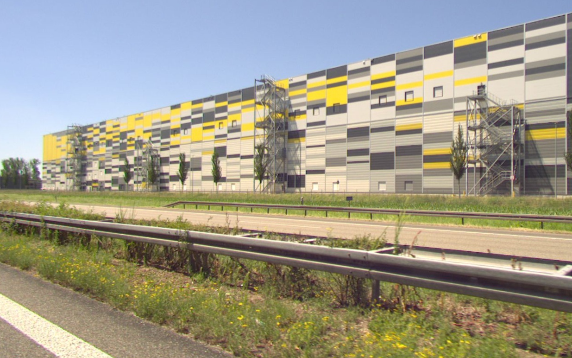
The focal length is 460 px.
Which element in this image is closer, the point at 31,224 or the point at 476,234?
the point at 31,224

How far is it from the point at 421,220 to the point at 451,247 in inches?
702

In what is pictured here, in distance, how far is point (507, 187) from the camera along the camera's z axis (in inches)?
2891

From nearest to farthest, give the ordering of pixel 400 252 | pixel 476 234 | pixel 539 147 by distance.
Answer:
pixel 400 252
pixel 476 234
pixel 539 147

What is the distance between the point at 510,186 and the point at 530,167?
14.3ft

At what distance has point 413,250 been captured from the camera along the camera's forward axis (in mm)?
11558

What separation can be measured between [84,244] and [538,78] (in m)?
76.1

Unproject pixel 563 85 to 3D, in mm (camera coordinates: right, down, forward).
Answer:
(43227, -14172, 67467)

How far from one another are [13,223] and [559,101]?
74.4 m

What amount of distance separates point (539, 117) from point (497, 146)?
26.0 ft

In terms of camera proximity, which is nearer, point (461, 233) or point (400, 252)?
point (400, 252)

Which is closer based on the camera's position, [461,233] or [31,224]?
[31,224]

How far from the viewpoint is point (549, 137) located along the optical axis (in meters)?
68.6

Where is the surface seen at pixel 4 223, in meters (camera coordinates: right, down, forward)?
(-8.90, 1.40, 15.97)

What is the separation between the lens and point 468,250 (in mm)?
11740

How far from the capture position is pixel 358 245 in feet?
41.5

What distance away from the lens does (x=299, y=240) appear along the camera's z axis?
14.2 meters

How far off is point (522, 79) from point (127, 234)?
3055 inches

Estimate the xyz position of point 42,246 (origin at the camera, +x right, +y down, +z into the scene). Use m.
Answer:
(-6.03, 1.66, 12.41)

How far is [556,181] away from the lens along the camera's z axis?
191 feet

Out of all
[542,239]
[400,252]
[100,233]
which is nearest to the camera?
[100,233]

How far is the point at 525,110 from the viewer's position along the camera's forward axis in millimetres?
71477

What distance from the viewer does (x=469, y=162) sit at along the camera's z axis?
245ft
